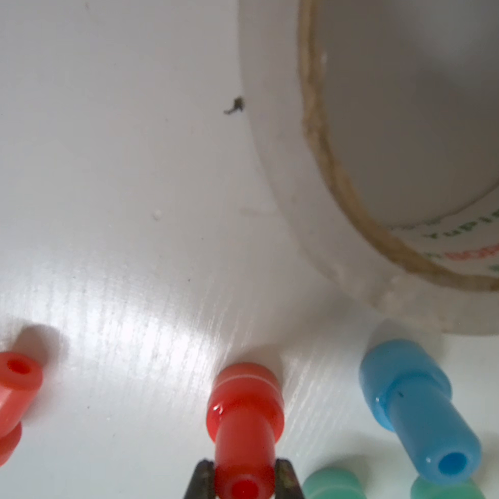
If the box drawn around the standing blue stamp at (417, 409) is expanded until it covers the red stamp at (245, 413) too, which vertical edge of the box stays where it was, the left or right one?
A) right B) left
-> A
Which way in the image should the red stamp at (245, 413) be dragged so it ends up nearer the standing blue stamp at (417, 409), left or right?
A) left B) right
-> B
